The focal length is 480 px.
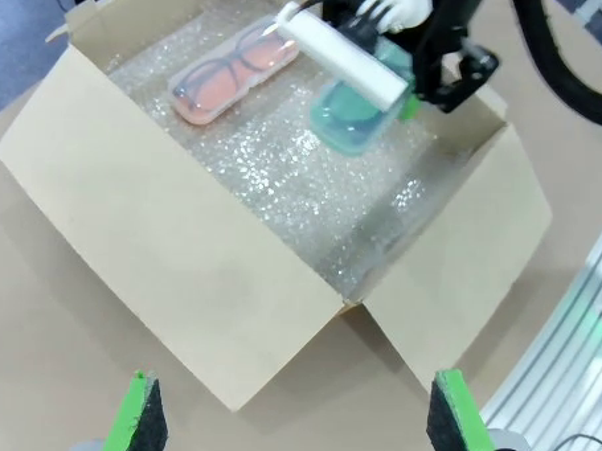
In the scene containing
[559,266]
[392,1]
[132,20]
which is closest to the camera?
[392,1]

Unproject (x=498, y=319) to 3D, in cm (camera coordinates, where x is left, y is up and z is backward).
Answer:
(-21.6, -10.0, -48.8)

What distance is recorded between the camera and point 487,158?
0.420m

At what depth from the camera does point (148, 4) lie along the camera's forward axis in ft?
1.469

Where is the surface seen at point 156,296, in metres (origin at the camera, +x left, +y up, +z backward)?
(0.117, -0.057, -0.374)

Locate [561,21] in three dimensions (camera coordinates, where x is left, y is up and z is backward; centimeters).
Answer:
(-44.1, 34.8, -67.9)

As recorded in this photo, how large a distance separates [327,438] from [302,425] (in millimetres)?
28

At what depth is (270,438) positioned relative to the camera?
0.410 metres

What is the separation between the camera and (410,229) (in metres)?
0.430

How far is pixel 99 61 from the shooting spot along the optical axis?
0.451 m

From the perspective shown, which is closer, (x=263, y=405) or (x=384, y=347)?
(x=263, y=405)

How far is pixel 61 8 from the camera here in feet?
5.119

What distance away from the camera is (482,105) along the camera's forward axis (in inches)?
18.17

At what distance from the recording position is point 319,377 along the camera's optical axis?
43.6cm

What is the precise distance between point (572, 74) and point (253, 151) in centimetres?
31.4

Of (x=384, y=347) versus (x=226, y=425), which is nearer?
(x=226, y=425)

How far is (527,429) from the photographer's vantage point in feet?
1.982

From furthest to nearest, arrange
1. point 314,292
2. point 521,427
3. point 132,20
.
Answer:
point 521,427 → point 132,20 → point 314,292

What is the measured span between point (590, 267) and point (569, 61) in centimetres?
34.0

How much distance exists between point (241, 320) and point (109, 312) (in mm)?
144

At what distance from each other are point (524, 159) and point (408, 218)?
13.6 cm

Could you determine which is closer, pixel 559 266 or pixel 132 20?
pixel 132 20

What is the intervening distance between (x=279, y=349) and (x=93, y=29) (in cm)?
34.8
